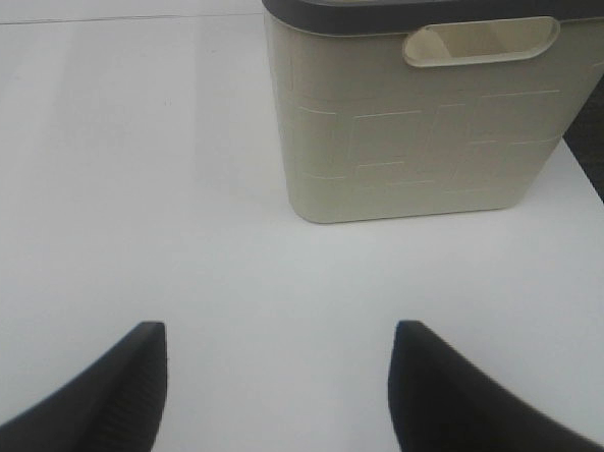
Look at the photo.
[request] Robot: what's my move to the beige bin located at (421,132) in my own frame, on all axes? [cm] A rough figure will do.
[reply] right by 11, up by 0 and forward by 27
